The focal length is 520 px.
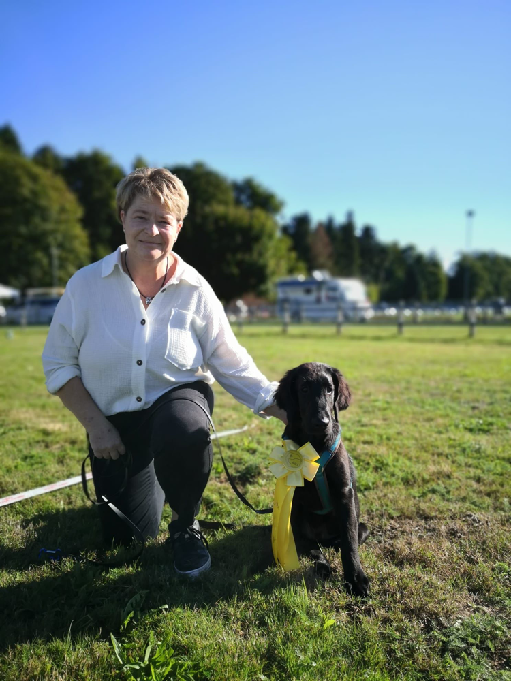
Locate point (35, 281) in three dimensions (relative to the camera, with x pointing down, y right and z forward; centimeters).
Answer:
(-468, -1749, 4125)

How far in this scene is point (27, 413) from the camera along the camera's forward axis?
5.94 metres

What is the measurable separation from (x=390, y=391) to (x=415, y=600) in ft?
16.2

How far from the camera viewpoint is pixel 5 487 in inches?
143

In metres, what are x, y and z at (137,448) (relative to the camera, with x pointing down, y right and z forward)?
(0.58, -0.63, 2.78)

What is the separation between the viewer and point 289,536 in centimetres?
247

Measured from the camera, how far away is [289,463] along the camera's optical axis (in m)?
2.49

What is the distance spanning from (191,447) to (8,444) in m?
2.93

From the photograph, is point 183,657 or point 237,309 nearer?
point 183,657

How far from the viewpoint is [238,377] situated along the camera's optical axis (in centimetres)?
295

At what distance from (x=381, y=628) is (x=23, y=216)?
43.8m

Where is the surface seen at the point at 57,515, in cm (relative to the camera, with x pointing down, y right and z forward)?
(106, -119, 313)

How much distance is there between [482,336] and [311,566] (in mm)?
18224

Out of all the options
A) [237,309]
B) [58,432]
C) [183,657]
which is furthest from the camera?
[237,309]

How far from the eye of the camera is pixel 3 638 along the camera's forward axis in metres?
1.96

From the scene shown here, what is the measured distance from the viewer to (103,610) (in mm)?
2127

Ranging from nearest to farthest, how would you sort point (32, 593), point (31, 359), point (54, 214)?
point (32, 593), point (31, 359), point (54, 214)

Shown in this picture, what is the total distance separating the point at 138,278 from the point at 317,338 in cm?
1547

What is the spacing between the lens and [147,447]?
2818mm

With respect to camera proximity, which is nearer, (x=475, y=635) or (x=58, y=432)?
(x=475, y=635)

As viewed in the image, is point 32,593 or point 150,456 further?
point 150,456

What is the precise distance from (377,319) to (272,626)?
31222 mm

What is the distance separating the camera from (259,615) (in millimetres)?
2100
